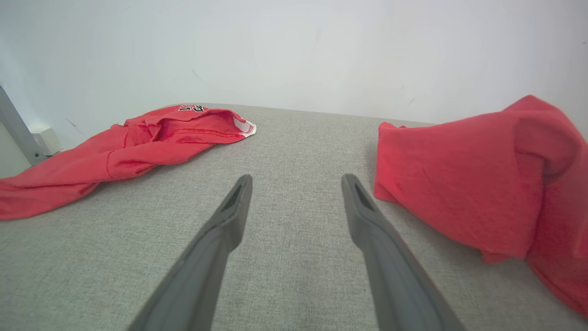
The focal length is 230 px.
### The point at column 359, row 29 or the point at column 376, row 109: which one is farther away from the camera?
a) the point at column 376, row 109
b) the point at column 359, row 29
a) the point at column 376, row 109

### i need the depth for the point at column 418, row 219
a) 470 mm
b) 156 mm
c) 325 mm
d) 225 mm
d) 225 mm

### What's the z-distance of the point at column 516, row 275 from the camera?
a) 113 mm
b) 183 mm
b) 183 mm

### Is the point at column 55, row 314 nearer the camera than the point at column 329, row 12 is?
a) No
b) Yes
b) Yes

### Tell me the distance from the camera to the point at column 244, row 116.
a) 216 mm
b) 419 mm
b) 419 mm

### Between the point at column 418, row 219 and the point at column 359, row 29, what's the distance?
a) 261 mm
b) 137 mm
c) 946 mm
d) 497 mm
d) 497 mm

